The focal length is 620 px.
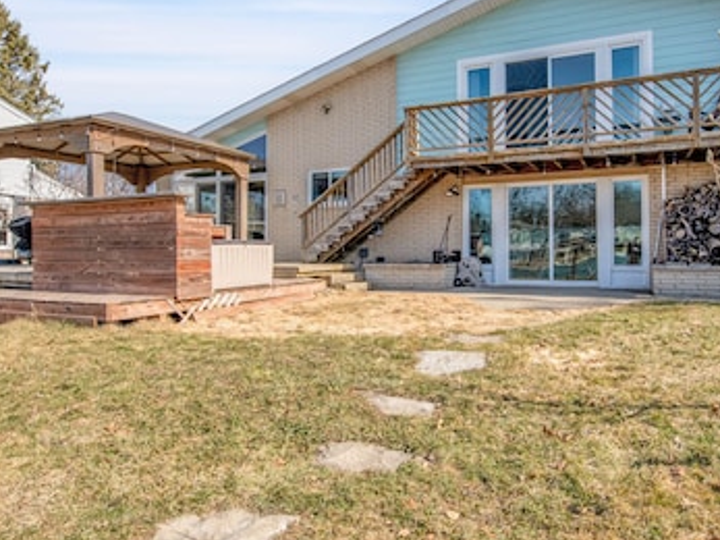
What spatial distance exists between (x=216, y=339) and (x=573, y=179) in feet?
27.2

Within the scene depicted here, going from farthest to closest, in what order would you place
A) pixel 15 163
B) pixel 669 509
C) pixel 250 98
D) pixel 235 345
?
pixel 15 163 > pixel 250 98 > pixel 235 345 > pixel 669 509

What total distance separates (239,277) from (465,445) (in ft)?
20.9

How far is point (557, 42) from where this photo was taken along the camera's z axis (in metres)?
12.2

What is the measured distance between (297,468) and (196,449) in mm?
691

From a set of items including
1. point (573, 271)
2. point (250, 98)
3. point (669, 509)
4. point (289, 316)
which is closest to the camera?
point (669, 509)

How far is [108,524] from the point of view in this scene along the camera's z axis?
9.39 feet

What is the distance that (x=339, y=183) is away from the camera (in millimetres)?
13306

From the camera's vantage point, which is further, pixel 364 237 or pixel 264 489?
pixel 364 237

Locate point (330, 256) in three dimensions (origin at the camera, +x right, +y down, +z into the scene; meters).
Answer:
(-0.61, -0.32, 13.66)

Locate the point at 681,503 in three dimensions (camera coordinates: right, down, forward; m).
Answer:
(1.43, 1.03, 2.72)

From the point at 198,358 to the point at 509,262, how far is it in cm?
849

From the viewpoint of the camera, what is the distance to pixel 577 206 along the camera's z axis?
474 inches

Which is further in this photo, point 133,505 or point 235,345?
point 235,345

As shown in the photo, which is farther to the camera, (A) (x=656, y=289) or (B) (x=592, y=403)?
(A) (x=656, y=289)

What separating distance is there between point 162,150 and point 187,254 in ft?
13.0

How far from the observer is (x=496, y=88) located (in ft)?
42.2

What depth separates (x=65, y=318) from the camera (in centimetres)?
740

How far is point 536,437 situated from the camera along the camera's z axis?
3522 mm

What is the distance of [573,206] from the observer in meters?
12.1

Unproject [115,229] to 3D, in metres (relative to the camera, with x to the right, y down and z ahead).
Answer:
(-3.16, -0.54, 8.25)

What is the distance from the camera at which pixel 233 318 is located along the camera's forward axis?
26.9 feet

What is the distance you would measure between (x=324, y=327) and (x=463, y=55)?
8511mm
